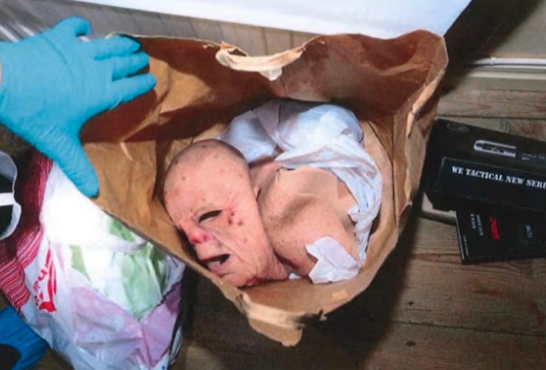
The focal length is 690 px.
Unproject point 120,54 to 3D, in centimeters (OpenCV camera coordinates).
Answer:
(-18, -15, 81)

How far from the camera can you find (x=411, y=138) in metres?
0.77

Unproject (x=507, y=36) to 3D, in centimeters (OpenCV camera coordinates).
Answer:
(36, -23, 107)

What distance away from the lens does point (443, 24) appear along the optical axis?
82 centimetres

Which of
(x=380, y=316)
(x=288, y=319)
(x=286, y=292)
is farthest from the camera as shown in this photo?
(x=380, y=316)

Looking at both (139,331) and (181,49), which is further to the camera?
(139,331)

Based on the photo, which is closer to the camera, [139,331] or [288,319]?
[288,319]

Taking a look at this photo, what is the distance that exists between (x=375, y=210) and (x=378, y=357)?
0.32m

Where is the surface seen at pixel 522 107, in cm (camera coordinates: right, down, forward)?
(43, -13, 120)

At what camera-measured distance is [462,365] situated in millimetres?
1123

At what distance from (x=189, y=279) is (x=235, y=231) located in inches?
11.6

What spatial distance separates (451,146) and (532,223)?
191 mm

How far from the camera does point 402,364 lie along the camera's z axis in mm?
1131

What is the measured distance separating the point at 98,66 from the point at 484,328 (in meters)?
0.74

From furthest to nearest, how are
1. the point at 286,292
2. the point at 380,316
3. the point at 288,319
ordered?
1. the point at 380,316
2. the point at 286,292
3. the point at 288,319

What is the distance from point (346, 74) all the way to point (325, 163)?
0.15 m

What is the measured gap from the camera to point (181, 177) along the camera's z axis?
92 centimetres

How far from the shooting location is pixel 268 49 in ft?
3.23

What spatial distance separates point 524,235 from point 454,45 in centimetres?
32

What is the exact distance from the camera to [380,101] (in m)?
0.94

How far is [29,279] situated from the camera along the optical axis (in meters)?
1.02

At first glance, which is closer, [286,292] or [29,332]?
[286,292]

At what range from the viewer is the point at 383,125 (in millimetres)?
995
